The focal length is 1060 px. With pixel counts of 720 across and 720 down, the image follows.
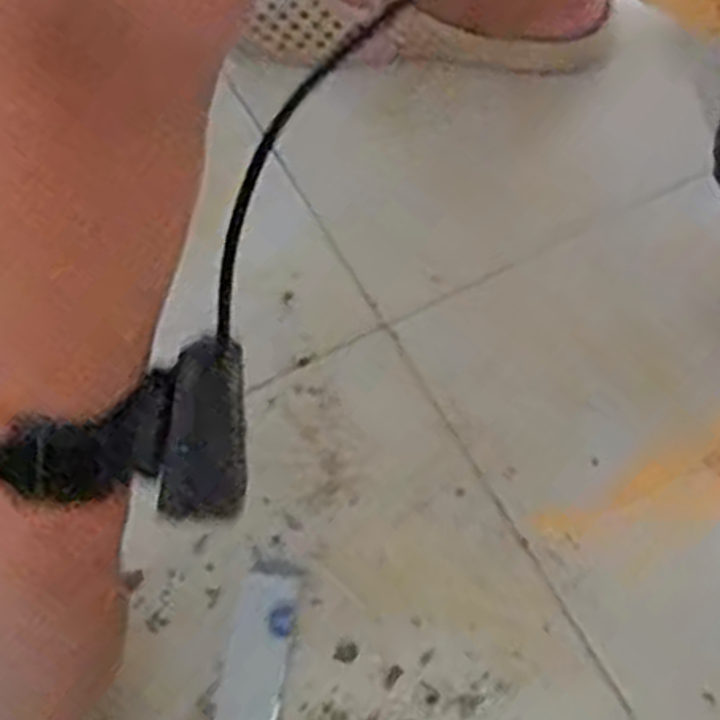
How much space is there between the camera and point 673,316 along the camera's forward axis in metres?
0.598

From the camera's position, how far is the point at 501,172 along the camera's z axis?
2.106ft

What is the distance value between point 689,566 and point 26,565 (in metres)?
0.321

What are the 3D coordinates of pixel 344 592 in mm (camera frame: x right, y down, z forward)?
(-8, 118, 539)

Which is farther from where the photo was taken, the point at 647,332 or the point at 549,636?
the point at 647,332

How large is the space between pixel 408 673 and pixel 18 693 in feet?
0.610

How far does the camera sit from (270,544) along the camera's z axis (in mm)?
549

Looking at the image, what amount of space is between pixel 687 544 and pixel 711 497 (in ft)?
0.091

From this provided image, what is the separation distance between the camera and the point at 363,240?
626 millimetres

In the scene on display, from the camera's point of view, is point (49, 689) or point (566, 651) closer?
point (49, 689)

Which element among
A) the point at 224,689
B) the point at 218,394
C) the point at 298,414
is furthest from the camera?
the point at 298,414

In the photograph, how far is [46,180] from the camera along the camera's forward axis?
332 mm

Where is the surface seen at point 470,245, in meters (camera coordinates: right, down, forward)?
(0.065, -0.068, 0.630)

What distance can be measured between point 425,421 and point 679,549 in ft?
0.485

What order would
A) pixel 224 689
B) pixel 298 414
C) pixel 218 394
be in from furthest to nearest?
pixel 298 414 > pixel 224 689 > pixel 218 394

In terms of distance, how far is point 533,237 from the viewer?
0.630 metres

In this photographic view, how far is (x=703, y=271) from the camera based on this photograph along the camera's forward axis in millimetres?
606

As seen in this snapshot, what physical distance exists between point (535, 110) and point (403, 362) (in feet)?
0.596

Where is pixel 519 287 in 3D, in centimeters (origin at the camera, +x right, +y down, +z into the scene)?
(9.3, -4.2, 62.0)

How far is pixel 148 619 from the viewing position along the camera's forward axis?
53.2 centimetres

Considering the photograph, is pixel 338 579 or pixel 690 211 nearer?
pixel 338 579

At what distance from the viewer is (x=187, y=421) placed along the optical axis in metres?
0.409

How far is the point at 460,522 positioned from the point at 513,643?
6.7 cm
